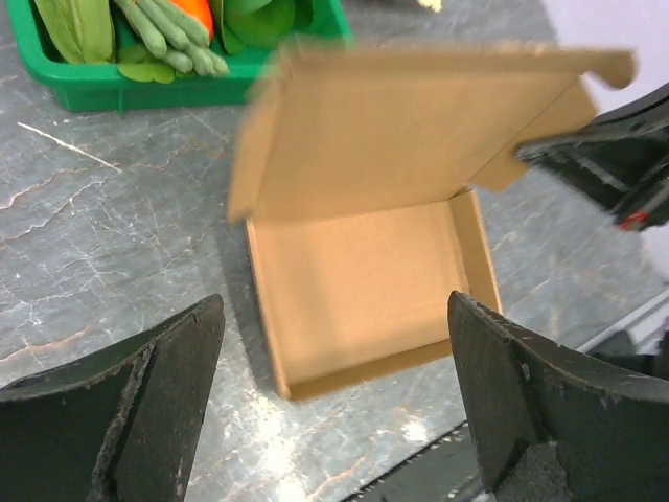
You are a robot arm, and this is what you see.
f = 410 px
Seen from the camera, of the spot at (381, 221) and the spot at (592, 479) the further one is the spot at (381, 221).
Seen from the camera, of the spot at (566, 157) and the spot at (280, 40) the further one is the spot at (280, 40).
In this image, the depth of the spot at (310, 289) is roughly 337 mm.
A string stretched from the spot at (239, 293) to the spot at (566, 157) would measure 261 mm.
The actual distance between the spot at (310, 289) and the spot at (592, 479) is close to 277 mm.
The spot at (239, 293) has a depth from the camera of 321 mm.
